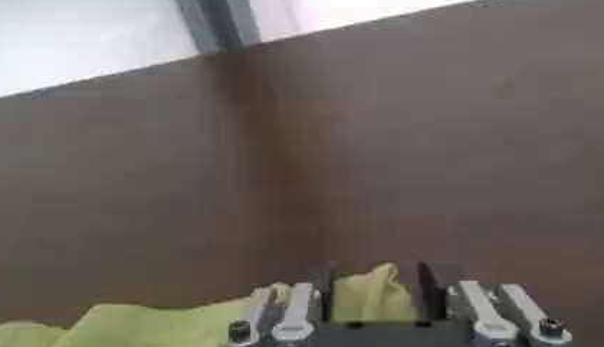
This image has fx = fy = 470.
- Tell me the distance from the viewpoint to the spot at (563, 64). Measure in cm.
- About 30.4 cm
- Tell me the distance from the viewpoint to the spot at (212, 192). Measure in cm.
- About 30.8 cm
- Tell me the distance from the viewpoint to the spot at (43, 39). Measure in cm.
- About 72.5 cm
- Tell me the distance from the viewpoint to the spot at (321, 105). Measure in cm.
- About 35.3 cm
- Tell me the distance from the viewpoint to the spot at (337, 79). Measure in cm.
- About 37.6 cm
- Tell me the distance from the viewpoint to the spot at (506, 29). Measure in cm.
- About 36.5 cm
